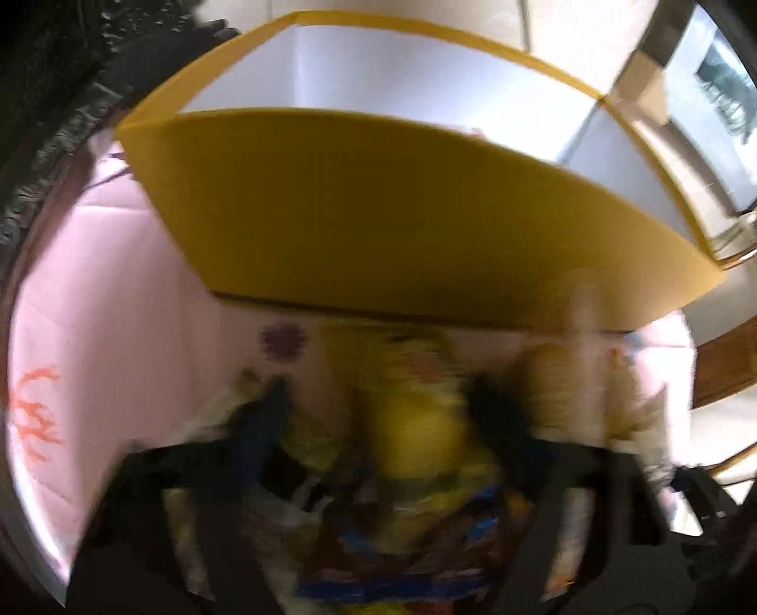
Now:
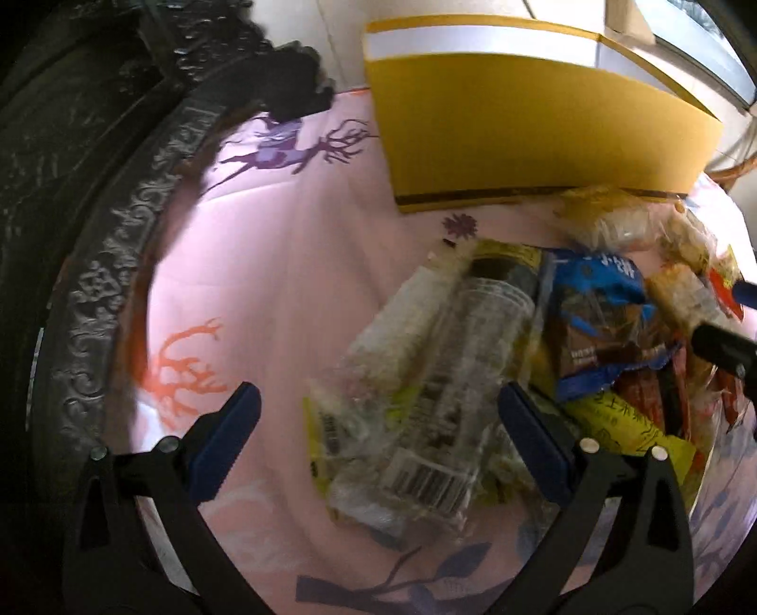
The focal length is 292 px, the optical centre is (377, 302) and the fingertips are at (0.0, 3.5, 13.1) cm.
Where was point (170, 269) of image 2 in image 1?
[32, 290]
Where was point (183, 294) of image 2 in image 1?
[37, 326]
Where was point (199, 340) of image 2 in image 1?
[45, 385]
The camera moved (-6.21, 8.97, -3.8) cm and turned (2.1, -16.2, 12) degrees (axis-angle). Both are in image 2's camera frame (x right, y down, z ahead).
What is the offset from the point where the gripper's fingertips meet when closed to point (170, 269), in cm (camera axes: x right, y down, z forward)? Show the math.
Same point in image 1: (32, 290)
Lens distortion: too large to triangulate
Estimated depth ≈ 23.6 cm
Right of the camera ≈ -20.6 cm
Down from the camera ≈ -3.3 cm
Offset = (right, down, depth) - fingertips = (-20.6, -3.3, 23.6) - (0.0, 3.5, 13.1) = (-20.6, -6.8, 10.5) cm
Between the fingers? no
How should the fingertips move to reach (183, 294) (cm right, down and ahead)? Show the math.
Same point in image 1: (37, 326)
Lens distortion: too large to triangulate
Estimated depth ≈ 22.3 cm
Right of the camera ≈ -17.6 cm
Down from the camera ≈ -0.8 cm
Offset = (right, down, depth) - fingertips = (-17.6, -0.8, 22.3) - (0.0, 3.5, 13.1) = (-17.6, -4.3, 9.2) cm
Between the fingers? no
